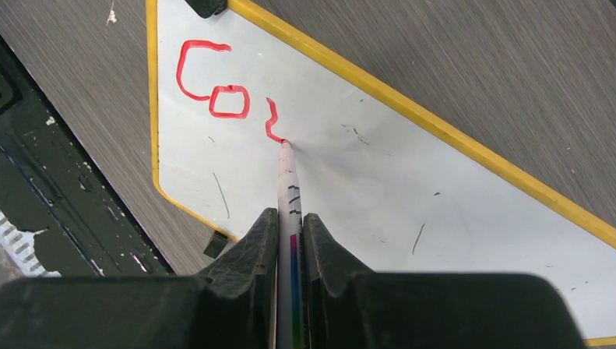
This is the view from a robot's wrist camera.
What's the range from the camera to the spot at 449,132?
5.5 in
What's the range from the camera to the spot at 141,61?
12.3 in
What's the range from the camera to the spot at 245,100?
6.9 in
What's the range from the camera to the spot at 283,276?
4.3 in
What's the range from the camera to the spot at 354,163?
6.9 in
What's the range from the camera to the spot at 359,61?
12.3 in
